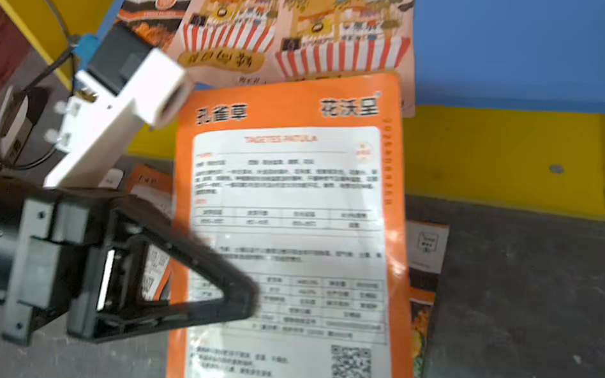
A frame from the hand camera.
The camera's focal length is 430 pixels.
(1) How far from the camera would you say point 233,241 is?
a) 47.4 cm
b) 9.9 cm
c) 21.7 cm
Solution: c) 21.7 cm
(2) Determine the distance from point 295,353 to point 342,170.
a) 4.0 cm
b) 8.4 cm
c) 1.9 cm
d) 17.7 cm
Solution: b) 8.4 cm
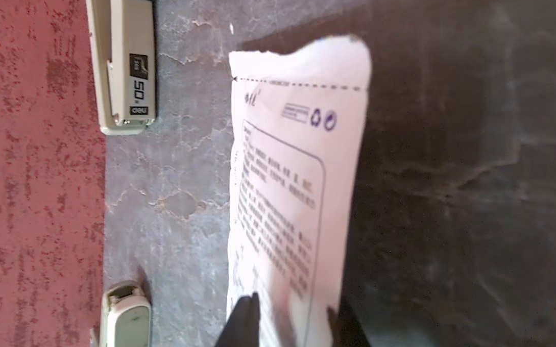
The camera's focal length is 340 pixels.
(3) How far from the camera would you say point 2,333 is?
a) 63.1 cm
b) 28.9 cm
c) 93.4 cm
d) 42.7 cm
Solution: d) 42.7 cm
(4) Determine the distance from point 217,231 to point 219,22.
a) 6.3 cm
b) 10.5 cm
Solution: b) 10.5 cm
